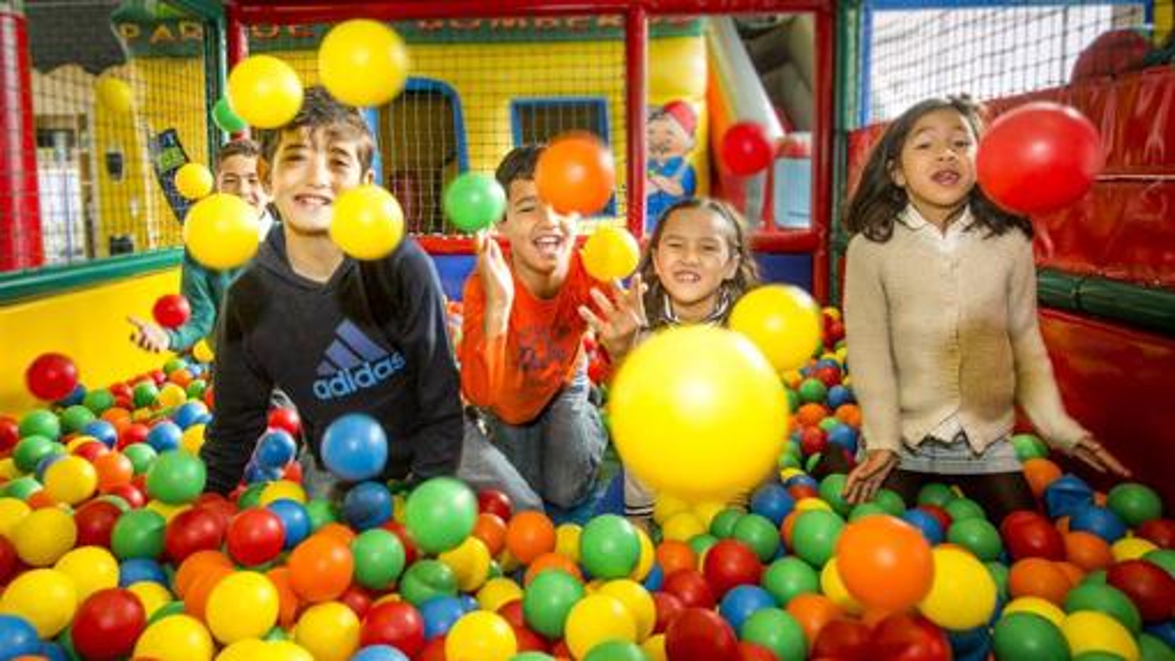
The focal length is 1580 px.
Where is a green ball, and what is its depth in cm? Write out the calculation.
Position in the image: (441, 514)
Edges: (420, 546), (461, 482)
Apparent size = √((461 - 420)² + (546 - 482)²) = 76 px
Actual size ≈ 6.3 cm
Distance from the camera = focal length × actual size / apparent size = 1580 × 6.3 / 76 = 131.0 cm
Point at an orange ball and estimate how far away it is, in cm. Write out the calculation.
Position in the image: (885, 563)
Edges: (844, 530), (925, 595)
Apparent size = √((925 - 844)² + (595 - 530)²) = 104 px
Actual size ≈ 7.4 cm
Distance from the camera = focal length × actual size / apparent size = 1580 × 7.4 / 104 = 112.4 cm
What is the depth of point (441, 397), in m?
1.56
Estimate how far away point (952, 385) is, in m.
1.64
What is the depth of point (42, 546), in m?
1.43
